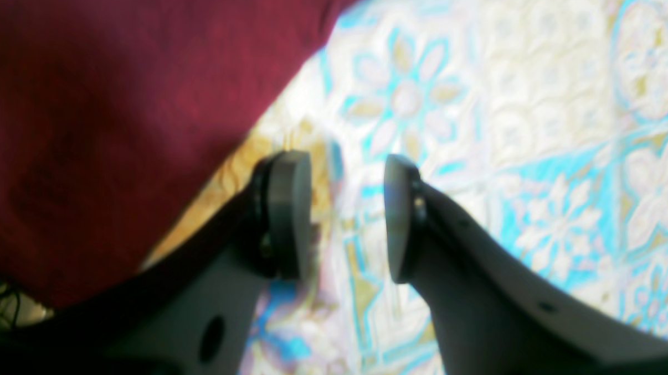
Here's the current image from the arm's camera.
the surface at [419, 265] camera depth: 8.9 centimeters
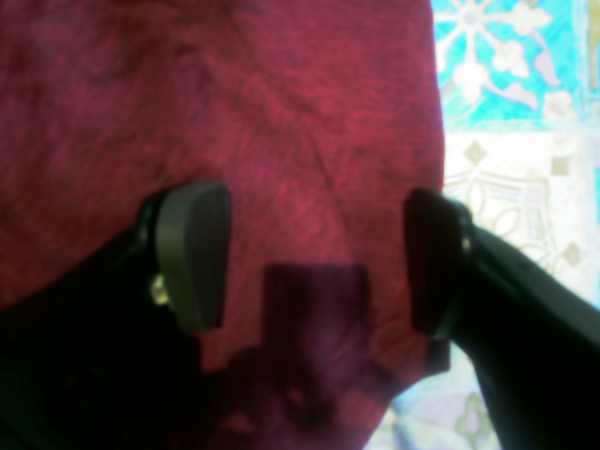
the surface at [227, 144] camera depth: 12.1 centimeters
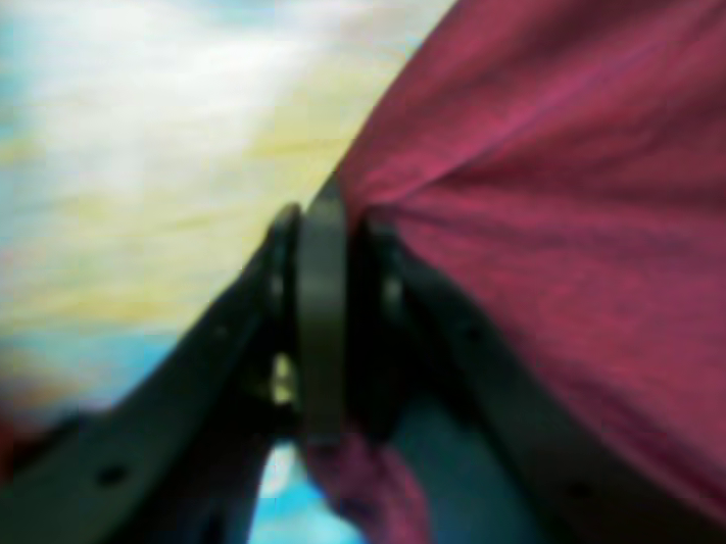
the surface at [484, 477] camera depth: 6.5 centimeters
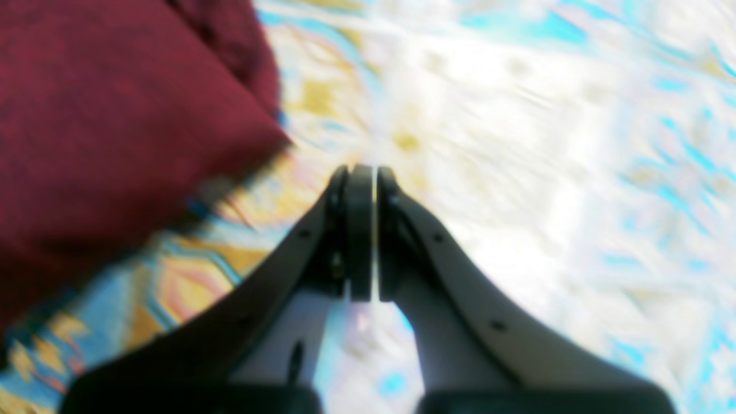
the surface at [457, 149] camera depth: 12.8 centimeters
